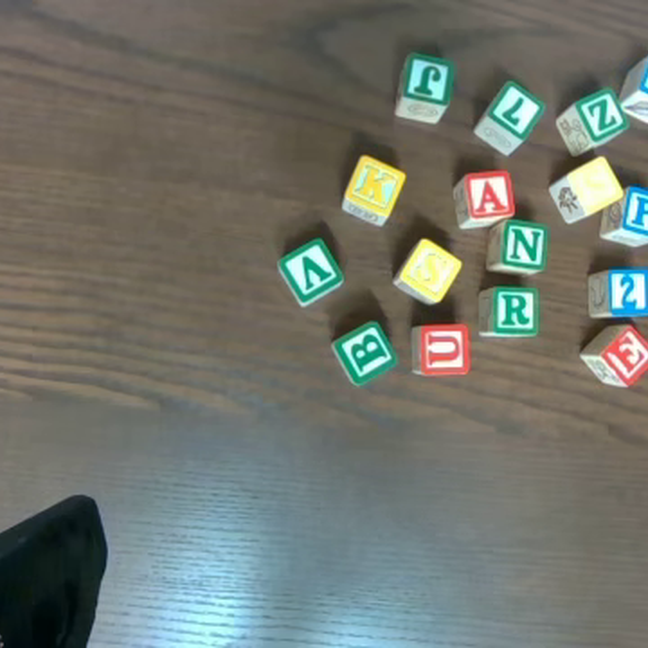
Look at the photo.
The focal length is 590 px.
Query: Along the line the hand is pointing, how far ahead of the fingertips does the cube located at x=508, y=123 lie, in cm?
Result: 32.1 cm
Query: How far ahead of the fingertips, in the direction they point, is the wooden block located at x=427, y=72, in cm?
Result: 32.9 cm
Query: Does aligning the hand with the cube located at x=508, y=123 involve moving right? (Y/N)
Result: Y
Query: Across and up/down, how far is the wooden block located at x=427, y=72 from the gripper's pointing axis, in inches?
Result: 1.1 in to the right, then 2.1 in up
